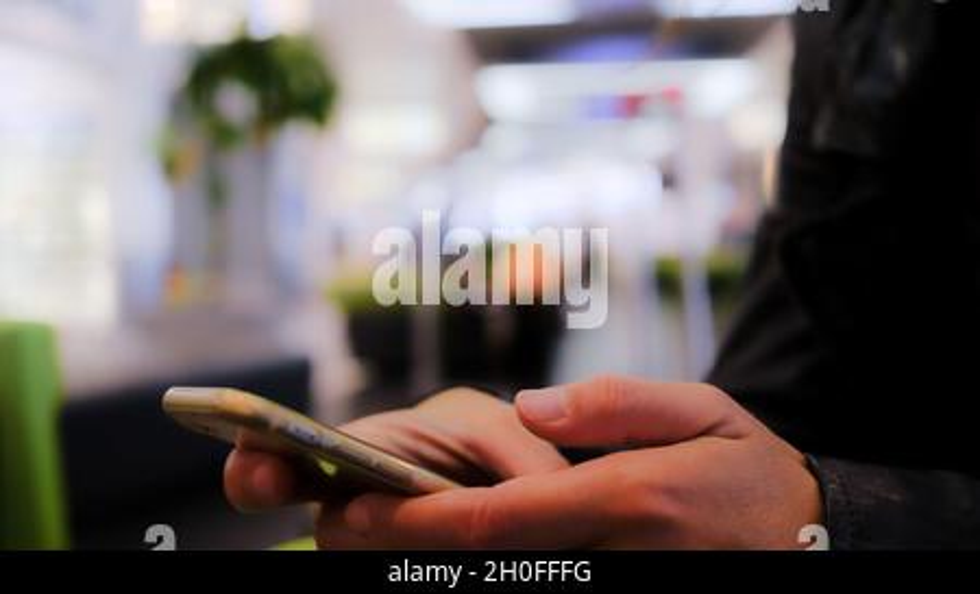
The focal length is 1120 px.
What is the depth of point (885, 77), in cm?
55.0
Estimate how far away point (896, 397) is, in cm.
54.5
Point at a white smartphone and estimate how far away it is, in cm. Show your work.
Pixel: (299, 440)
Edges: (166, 394), (456, 488)
Size in pixels = √((456 − 166)² + (488 − 394)²) = 305 px
Physical size ≈ 11.0 cm
Depth = focal length × physical size ÷ size in pixels = 1120 × 11.0 ÷ 305 = 40.4 cm
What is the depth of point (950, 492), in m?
0.462
